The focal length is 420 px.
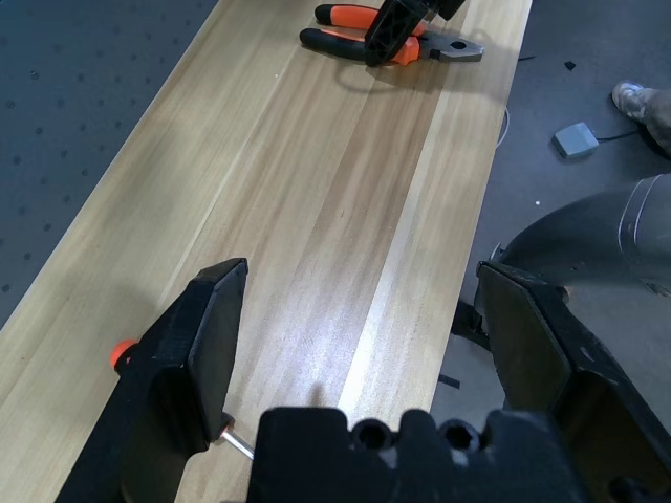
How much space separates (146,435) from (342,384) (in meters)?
0.19

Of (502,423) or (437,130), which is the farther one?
(437,130)

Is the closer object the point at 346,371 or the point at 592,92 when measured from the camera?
the point at 346,371

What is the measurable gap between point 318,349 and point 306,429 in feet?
0.67

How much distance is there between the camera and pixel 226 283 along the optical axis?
111mm

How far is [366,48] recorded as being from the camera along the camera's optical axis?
0.34 meters

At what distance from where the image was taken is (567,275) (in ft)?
1.34

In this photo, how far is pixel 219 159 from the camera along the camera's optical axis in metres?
0.33

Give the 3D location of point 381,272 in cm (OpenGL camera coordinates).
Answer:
(3.0, -1.3, -27.8)

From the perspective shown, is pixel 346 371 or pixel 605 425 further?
pixel 346 371

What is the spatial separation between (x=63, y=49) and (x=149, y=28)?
0.08 m

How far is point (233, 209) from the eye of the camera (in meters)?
0.31

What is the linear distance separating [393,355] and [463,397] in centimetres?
58.4

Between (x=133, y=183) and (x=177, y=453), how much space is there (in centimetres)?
28.4

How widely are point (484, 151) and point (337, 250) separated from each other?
0.448 ft

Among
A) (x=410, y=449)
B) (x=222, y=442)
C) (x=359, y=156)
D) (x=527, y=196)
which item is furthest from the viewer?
(x=527, y=196)

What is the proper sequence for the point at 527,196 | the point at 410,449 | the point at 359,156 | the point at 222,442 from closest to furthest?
1. the point at 410,449
2. the point at 222,442
3. the point at 359,156
4. the point at 527,196

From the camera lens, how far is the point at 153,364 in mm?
80

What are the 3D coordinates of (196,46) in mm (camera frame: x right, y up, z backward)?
(-126, 188, -375)

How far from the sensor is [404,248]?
11.17 inches

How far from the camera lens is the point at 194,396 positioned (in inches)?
3.36

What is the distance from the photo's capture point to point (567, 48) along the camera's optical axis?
1.10m

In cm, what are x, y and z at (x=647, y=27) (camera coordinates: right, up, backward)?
(85.6, 61.8, -113.6)
